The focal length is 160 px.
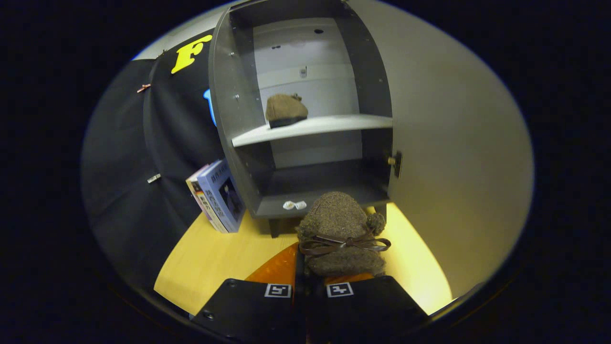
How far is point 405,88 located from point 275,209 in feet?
1.250

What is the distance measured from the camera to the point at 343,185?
1.314ft

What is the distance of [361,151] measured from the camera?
1.789 feet

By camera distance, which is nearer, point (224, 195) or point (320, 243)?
point (320, 243)

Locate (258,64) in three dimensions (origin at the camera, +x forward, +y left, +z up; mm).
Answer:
(378, 176, 449)

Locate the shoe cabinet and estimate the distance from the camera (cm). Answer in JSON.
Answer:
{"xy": [229, 119], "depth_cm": 26.3}

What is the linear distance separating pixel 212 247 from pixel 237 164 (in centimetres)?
32.9

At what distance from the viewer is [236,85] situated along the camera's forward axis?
27.9 centimetres

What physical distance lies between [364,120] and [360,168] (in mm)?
240

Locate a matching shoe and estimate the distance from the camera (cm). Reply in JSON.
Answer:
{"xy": [285, 110], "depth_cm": 28.3}

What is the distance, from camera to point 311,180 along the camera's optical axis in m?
0.450

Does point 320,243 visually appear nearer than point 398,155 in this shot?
Yes

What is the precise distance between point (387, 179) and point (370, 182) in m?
0.060

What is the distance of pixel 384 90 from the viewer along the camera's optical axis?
25.3cm

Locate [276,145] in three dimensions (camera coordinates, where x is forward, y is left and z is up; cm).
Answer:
(53.2, 11.5, 13.4)

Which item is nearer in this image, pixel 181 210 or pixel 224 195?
pixel 224 195

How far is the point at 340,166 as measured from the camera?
527 mm

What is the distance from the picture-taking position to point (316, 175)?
48.0 cm

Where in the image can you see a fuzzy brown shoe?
(341,233)

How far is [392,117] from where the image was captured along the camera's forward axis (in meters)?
0.262
